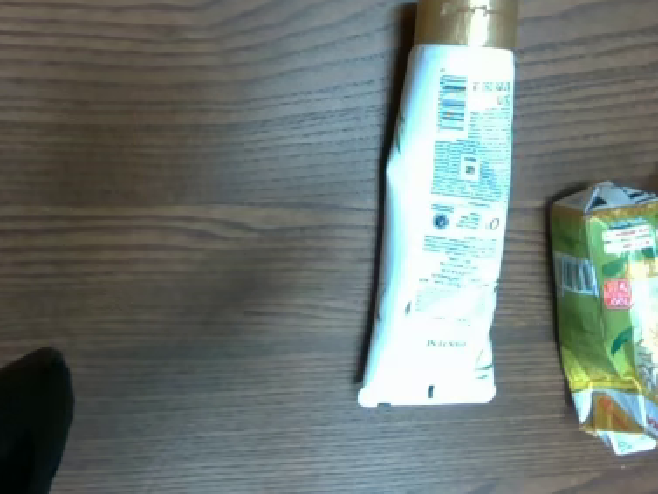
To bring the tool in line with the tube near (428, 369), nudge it right.
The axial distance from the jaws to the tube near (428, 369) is 14.5 centimetres.
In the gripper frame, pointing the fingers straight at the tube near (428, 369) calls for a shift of 3.6 centimetres right and 13.9 centimetres down.
